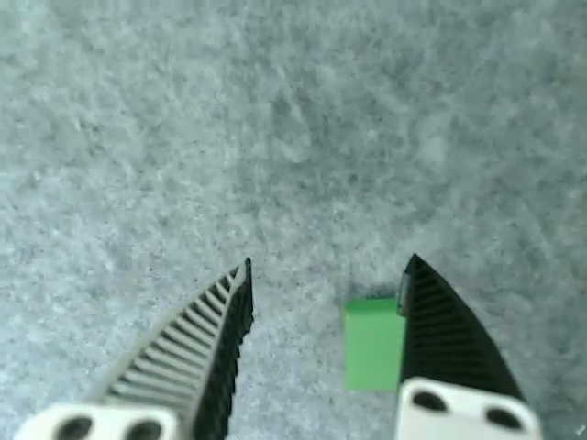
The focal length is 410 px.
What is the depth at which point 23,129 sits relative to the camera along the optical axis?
14.1 centimetres

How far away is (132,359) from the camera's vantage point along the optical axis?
0.09 metres

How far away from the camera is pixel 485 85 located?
0.13 m

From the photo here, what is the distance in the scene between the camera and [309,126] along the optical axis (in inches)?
5.35

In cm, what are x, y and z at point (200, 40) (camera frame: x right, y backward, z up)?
(-2.9, -12.9, 5.6)

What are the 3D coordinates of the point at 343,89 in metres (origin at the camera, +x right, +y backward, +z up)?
(0.016, -0.132, 0.042)

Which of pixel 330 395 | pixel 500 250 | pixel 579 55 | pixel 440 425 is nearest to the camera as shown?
pixel 440 425

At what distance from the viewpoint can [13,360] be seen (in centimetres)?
17.2

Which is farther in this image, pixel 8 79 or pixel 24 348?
pixel 24 348

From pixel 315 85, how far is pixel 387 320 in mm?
85

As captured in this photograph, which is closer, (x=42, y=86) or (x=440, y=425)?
(x=440, y=425)

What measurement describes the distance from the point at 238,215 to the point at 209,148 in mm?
25

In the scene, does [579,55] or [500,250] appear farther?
[500,250]

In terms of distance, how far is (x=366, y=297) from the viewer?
0.507 feet

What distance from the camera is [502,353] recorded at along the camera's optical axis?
160mm

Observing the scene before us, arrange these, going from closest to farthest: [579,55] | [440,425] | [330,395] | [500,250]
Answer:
[440,425]
[579,55]
[500,250]
[330,395]

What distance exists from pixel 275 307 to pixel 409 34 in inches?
4.09

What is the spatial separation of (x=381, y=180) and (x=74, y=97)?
0.10 metres

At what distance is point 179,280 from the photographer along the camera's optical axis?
15.6 cm

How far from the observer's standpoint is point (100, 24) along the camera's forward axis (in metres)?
0.13

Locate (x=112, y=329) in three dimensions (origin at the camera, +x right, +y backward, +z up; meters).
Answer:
(-0.071, -0.164, -0.043)

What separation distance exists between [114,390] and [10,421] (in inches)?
5.84
